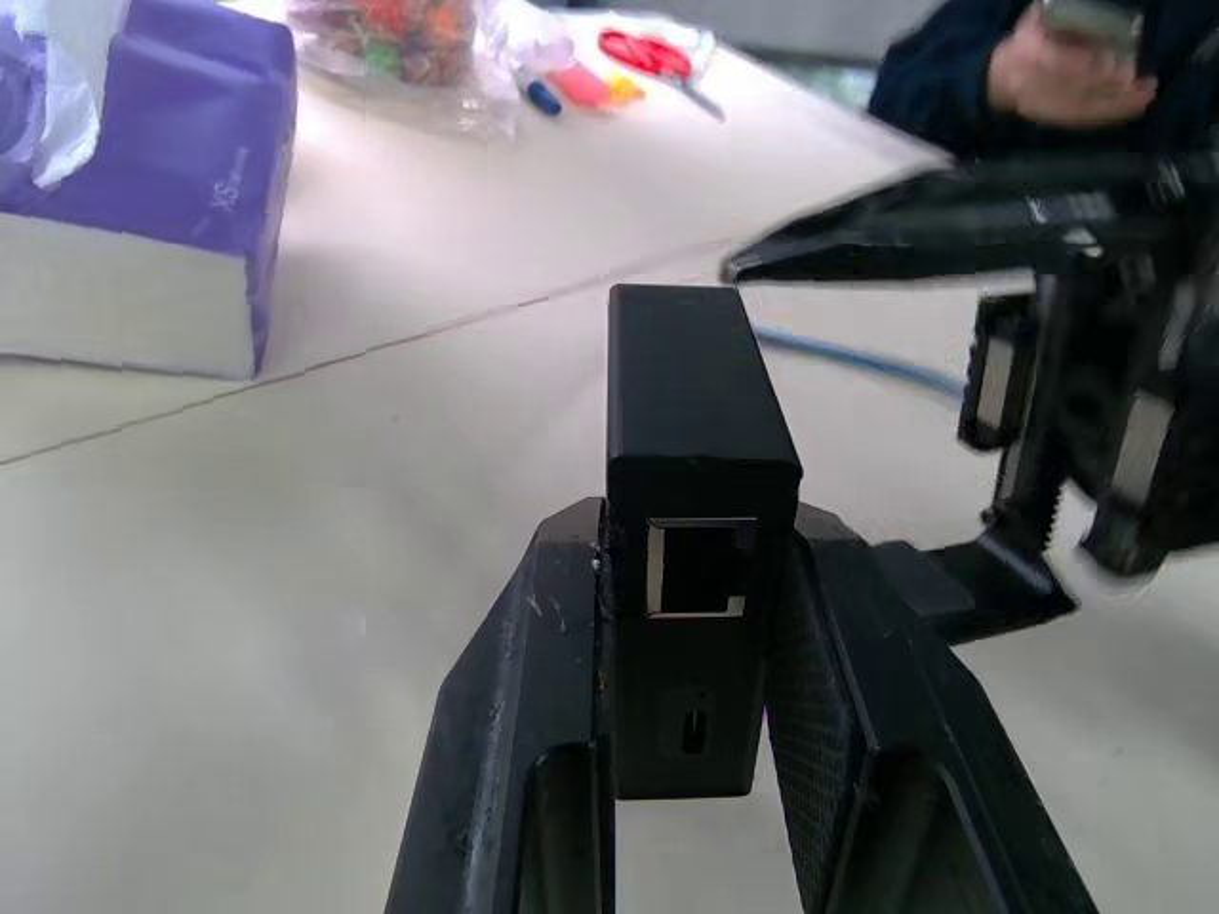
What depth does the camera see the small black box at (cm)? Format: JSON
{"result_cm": 7.7}
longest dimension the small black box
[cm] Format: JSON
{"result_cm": 7.0}
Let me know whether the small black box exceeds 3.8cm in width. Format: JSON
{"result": false}
